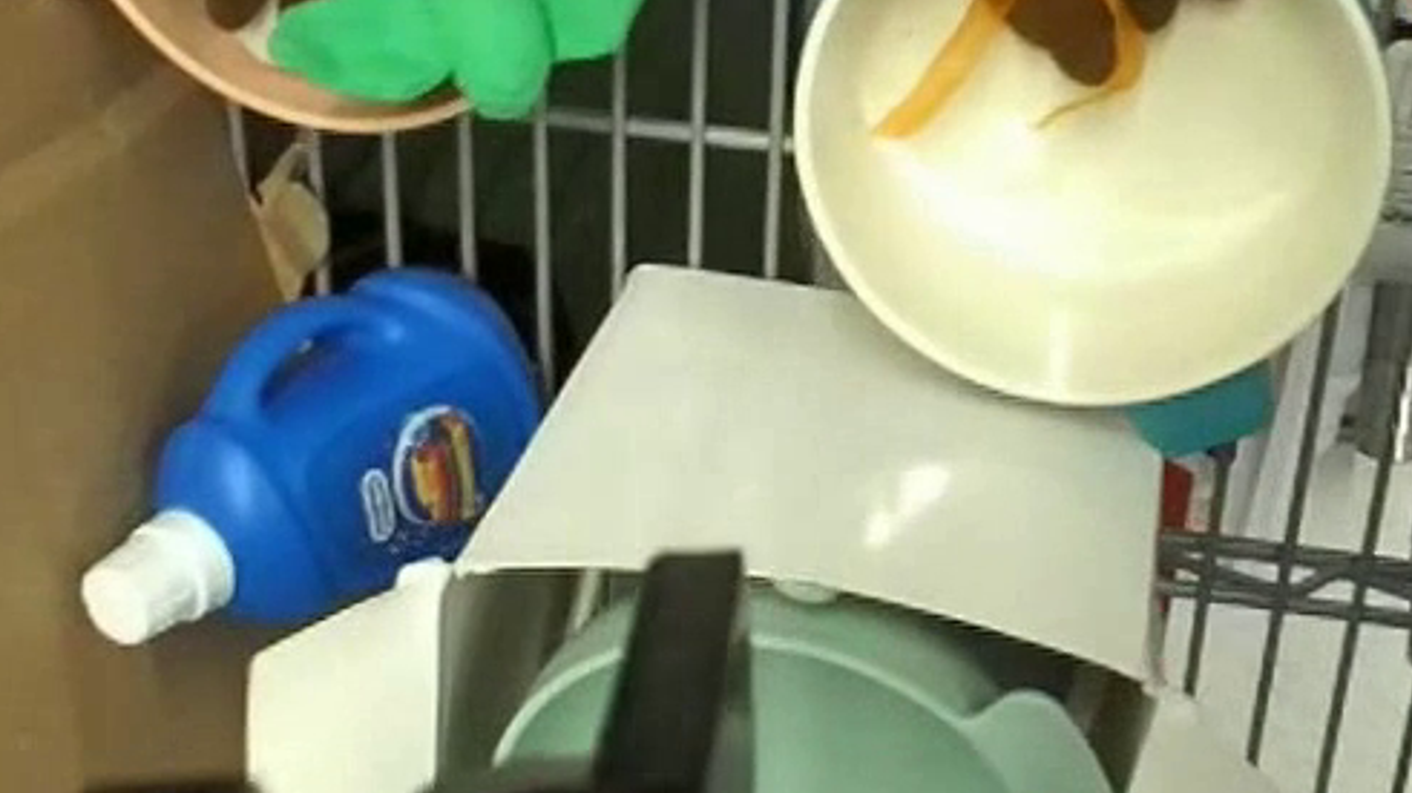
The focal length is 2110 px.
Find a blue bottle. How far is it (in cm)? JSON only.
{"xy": [337, 458], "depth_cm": 47.9}
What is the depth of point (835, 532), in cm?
42.5
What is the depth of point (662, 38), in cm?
52.2
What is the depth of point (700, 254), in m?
0.528
